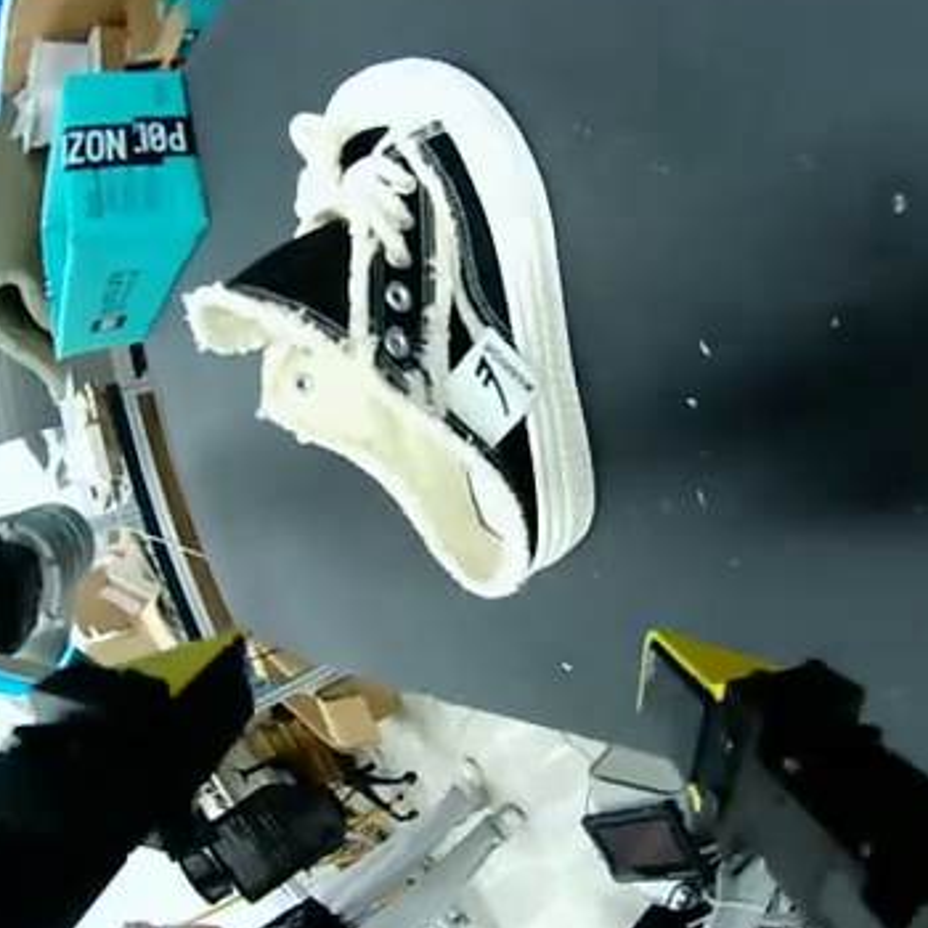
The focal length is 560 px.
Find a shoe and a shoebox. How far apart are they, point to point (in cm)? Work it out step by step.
Shoe: at (420, 399), depth ≈ 19.5 cm
Shoebox: at (117, 202), depth ≈ 43.5 cm
Gap in the image plane ≈ 36.3 cm
Depth gap = 43.5 - 19.5 = 24.0 cm
Straight-line distance = sqrt(gap in the image plane^2 + depth gap^2) = sqrt(36.3^2 + 24.0^2) = 43.5 cm
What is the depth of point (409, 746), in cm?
211.2
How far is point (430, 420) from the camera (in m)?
0.20
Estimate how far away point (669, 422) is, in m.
0.21
